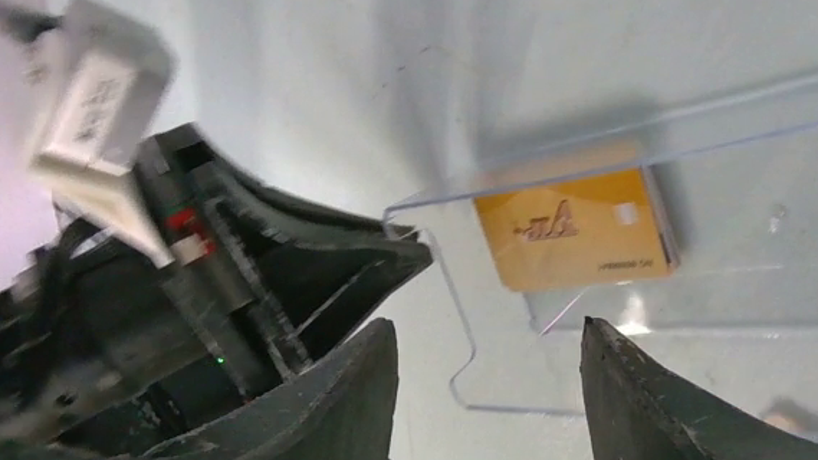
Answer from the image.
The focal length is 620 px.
How wide should I open the fingers to get around the orange credit card located at [577, 233], in cm? No need to be exact. Number only.
5
